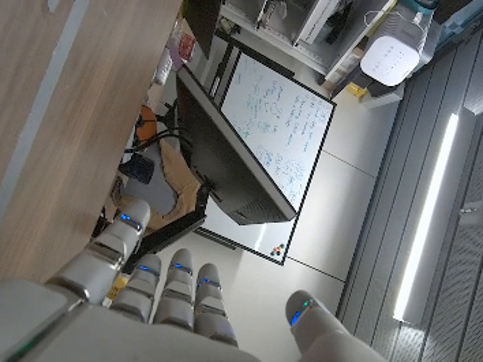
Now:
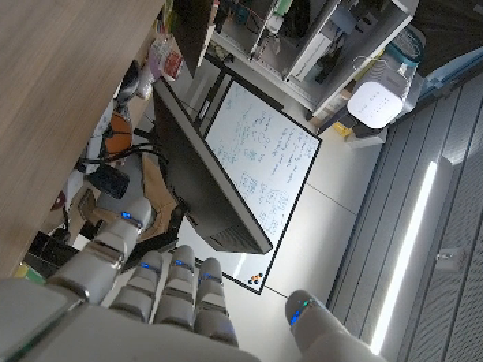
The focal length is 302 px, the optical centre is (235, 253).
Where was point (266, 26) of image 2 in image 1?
out of view
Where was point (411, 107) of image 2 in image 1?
[428, 58]
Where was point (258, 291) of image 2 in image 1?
[281, 262]
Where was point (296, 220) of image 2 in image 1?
[314, 189]
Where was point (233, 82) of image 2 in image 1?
[242, 54]
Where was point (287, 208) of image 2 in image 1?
[304, 177]
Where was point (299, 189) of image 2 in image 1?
[315, 156]
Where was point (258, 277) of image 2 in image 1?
[280, 249]
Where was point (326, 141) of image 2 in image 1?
[340, 104]
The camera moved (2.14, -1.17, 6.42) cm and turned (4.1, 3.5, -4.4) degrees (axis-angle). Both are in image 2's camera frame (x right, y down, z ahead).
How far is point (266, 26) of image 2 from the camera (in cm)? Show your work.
In image 1: out of view, so can't triangulate
Depth by eye ≈ 201.5 cm
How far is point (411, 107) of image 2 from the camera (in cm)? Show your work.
In image 1: (428, 58)
Lens distortion: small, but non-square pixels can throw off triangulation
Depth by eye ≈ 209.9 cm
